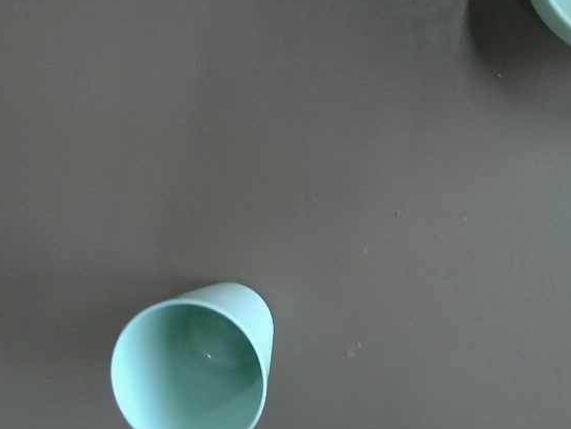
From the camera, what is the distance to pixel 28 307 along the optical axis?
1.077 feet

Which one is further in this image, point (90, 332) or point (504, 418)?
point (90, 332)

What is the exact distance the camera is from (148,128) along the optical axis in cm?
30.7

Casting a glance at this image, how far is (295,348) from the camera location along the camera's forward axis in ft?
1.002

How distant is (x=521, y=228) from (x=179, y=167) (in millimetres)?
214

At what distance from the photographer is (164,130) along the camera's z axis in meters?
0.306

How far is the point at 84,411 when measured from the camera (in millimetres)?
329

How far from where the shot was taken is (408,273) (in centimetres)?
29.2

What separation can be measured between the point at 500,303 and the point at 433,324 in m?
0.042

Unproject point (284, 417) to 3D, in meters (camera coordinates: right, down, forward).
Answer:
(-0.001, 0.130, 0.310)

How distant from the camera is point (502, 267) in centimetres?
28.3

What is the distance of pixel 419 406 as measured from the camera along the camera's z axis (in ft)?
0.976

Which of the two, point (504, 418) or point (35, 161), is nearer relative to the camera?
point (504, 418)

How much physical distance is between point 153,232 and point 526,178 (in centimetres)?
23.2

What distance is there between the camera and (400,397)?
0.980ft

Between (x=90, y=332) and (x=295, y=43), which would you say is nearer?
(x=295, y=43)

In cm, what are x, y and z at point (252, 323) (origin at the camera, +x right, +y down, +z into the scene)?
(-1.7, 5.6, 25.1)

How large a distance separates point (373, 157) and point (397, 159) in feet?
0.047

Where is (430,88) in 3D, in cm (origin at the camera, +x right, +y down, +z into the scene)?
(8.6, -7.5, 28.1)

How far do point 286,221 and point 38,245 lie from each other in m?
0.167

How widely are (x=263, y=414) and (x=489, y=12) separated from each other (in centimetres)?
28.4
